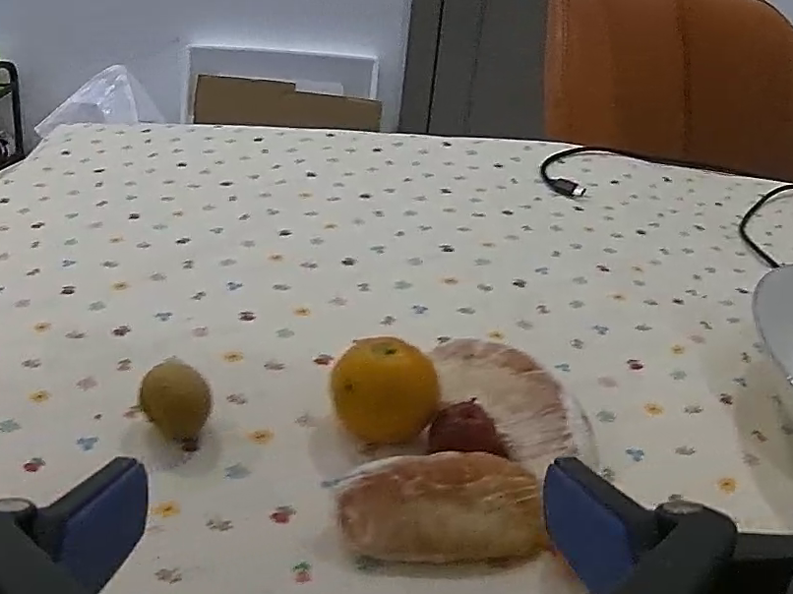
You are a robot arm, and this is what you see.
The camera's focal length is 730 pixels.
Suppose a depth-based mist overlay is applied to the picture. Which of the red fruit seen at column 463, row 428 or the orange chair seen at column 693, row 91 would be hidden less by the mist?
The red fruit.
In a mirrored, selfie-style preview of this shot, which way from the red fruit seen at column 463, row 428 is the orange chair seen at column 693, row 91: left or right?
Left.
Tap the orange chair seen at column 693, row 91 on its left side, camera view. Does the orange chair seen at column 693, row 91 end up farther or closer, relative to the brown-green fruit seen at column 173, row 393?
Farther.
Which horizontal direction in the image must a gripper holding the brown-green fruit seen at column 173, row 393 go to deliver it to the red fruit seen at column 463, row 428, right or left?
Right.
